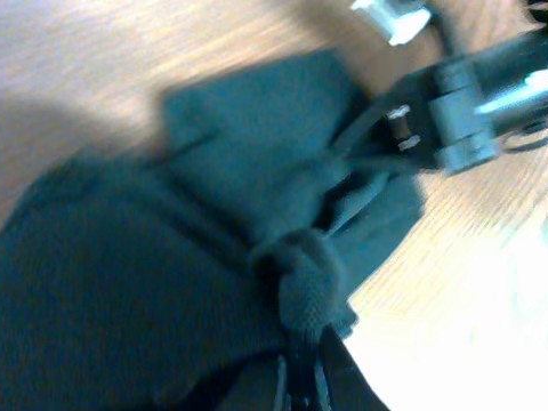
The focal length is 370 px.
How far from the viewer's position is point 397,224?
0.293m

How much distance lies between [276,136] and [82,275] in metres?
0.155

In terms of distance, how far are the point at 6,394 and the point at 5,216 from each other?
0.092 metres

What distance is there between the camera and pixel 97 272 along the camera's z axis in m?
0.200

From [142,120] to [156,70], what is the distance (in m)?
0.041

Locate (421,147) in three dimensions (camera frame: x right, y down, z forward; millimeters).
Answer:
(94, -36, 228)

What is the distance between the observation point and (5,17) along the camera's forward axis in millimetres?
242

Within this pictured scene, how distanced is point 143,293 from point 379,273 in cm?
17.2

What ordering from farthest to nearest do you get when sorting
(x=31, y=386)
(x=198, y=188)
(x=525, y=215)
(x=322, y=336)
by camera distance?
1. (x=525, y=215)
2. (x=198, y=188)
3. (x=31, y=386)
4. (x=322, y=336)

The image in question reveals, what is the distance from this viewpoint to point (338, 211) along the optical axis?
270 mm

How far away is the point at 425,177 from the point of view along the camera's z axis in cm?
32.4

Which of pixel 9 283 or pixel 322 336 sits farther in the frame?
pixel 9 283

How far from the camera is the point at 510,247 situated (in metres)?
0.338

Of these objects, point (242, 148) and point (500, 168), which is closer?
point (242, 148)

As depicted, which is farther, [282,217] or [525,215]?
[525,215]

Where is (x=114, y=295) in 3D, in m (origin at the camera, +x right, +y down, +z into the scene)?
(-0.082, 0.046, 0.196)

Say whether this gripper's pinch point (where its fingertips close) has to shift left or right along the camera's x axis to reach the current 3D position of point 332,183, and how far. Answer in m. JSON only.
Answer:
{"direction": "right", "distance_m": 0.039}

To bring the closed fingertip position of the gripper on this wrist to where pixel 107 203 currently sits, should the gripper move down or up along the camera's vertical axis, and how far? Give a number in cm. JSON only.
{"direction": "up", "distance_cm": 3.5}

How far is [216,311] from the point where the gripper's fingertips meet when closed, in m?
0.108

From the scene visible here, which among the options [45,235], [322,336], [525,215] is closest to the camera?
[322,336]

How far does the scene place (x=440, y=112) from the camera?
0.204 meters

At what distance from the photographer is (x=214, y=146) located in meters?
0.256

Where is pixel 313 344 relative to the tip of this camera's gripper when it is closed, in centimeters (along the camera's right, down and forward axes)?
(0.3, -0.3, -1.4)

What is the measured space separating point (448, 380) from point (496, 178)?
201mm

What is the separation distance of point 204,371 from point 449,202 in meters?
0.255

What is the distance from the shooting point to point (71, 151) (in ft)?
0.766

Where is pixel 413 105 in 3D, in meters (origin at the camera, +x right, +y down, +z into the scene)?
(0.087, -0.062, 0.223)
